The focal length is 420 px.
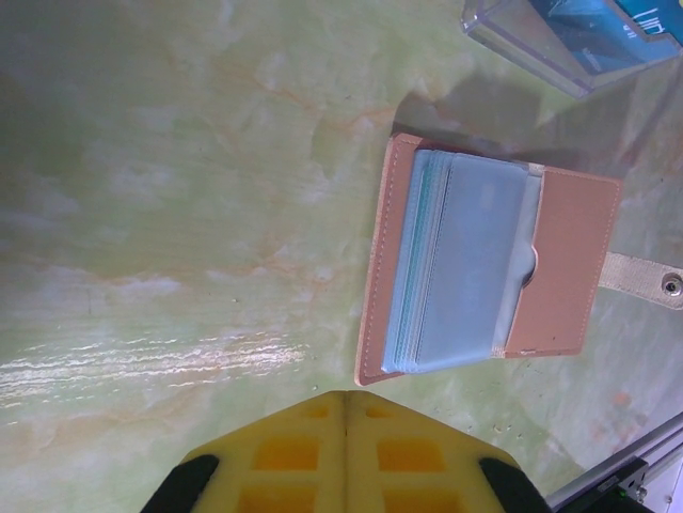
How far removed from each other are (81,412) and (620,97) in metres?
0.324

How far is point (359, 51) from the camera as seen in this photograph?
14.7 cm

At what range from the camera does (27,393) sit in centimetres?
11.3

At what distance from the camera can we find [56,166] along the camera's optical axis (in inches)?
4.13

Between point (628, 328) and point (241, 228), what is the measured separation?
37.3cm

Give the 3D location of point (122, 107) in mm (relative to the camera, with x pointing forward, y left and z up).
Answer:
(110, 58, 39)

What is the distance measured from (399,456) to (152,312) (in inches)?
3.50

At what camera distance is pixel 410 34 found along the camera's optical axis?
0.158 metres

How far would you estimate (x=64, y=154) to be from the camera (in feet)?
0.345

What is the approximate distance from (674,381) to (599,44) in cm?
47.6

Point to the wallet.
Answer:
[480,268]

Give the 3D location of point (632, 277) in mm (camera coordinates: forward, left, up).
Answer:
(229, -160, -12)

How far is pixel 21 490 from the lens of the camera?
118 millimetres

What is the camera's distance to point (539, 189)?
0.694 ft

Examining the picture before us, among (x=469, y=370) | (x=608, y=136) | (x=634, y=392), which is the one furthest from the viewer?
(x=634, y=392)

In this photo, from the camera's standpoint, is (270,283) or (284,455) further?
(270,283)

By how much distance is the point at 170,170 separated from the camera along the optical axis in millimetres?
121

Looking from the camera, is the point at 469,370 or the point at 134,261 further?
the point at 469,370
